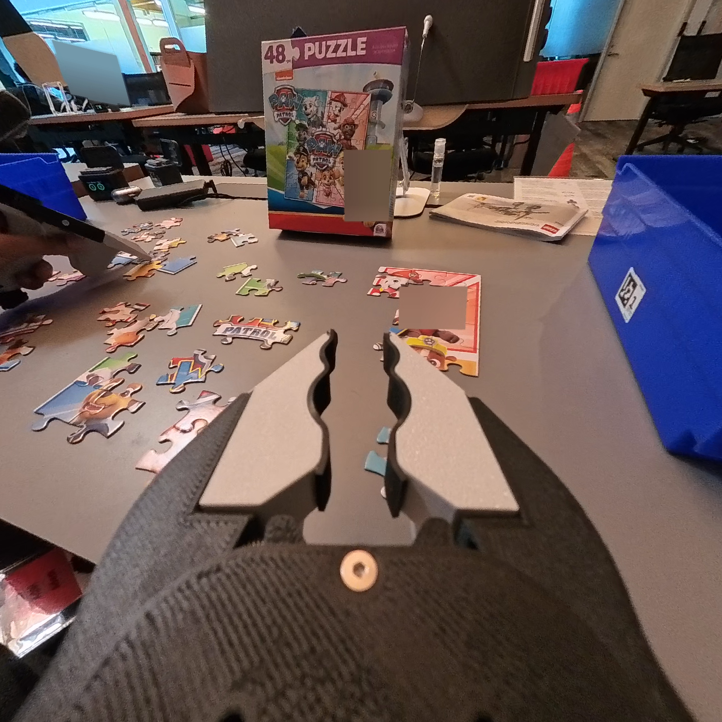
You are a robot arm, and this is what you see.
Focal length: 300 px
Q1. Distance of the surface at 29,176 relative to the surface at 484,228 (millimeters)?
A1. 719 mm

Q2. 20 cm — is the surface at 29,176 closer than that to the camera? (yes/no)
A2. No

